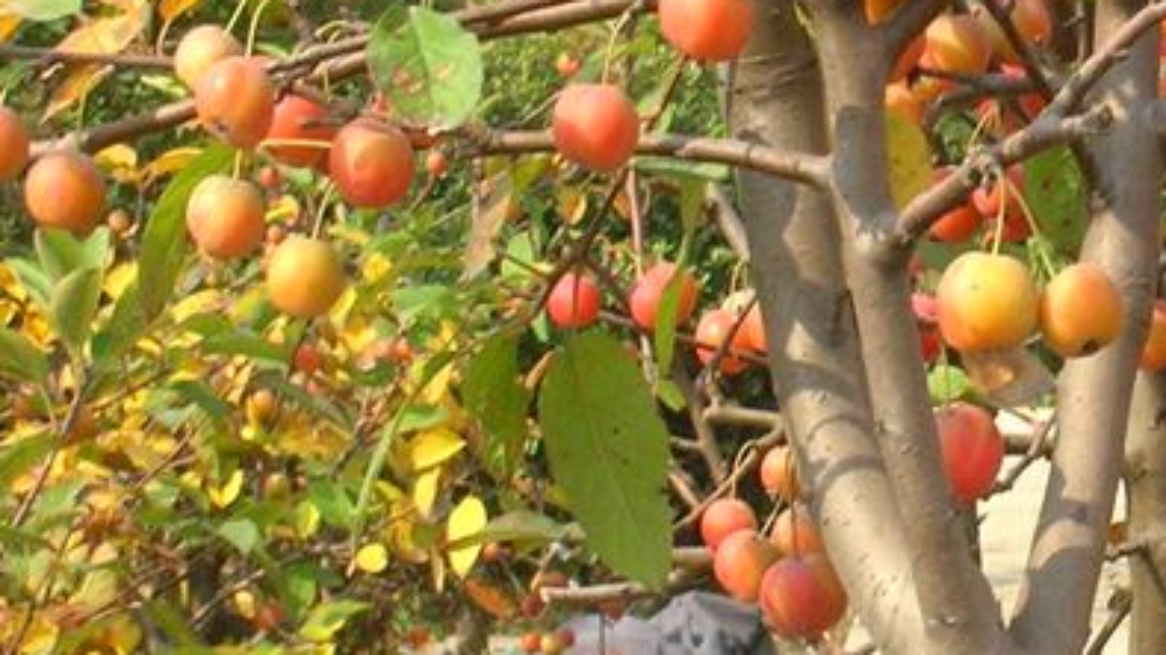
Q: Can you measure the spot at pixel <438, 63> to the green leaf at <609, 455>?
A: 17.8 cm.
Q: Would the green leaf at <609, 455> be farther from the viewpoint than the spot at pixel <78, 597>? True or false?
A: False.
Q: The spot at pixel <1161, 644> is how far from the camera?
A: 133.3 cm.
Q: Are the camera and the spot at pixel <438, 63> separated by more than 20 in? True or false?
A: True.
